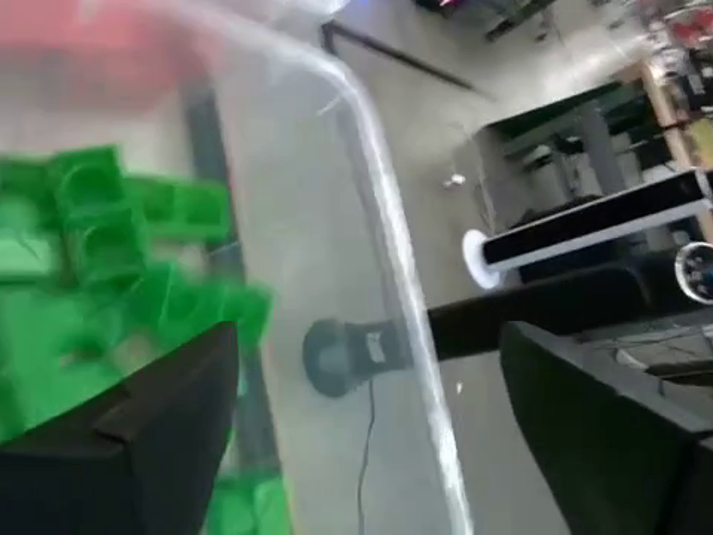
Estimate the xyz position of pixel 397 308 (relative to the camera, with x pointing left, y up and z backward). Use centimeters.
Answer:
(-2.0, -2.0, -24.3)

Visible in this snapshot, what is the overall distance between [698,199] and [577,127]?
976 millimetres

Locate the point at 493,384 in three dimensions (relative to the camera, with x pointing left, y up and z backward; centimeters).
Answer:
(-59.8, -51.3, -216.8)

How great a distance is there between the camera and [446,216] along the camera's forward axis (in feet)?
7.38

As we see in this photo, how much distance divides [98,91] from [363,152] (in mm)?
185

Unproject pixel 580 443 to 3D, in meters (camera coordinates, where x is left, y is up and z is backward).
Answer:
(-0.036, -0.029, -0.081)

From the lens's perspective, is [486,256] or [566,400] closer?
[566,400]

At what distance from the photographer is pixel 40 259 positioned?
191 millimetres

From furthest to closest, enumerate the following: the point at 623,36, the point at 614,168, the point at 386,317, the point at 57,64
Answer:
the point at 623,36, the point at 614,168, the point at 57,64, the point at 386,317

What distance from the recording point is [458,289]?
6.999 ft

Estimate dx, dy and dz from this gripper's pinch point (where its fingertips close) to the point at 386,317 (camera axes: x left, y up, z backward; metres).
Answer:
(-0.013, -0.006, -0.138)

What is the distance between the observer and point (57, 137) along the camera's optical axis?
0.911 feet

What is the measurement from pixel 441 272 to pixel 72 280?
6.348 feet

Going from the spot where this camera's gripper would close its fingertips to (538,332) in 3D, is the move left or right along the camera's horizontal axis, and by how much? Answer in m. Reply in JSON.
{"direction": "right", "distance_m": 0.035}

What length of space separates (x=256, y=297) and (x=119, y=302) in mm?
79

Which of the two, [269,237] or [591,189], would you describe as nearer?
[269,237]

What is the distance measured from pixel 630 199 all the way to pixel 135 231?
7.237 ft

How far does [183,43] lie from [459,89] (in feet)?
9.23

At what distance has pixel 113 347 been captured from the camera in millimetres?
210

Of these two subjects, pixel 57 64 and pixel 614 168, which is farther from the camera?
pixel 614 168

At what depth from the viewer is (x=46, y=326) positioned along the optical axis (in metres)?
0.19

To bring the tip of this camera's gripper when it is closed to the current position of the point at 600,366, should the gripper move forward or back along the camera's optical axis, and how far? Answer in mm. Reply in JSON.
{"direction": "back", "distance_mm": 27}

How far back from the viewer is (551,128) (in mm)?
2818

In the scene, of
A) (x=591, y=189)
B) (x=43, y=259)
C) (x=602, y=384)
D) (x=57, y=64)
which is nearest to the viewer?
(x=602, y=384)

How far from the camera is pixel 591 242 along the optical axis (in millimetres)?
2126

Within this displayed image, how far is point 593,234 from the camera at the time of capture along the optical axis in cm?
208.8

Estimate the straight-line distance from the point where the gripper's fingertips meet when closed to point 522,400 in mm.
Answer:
34
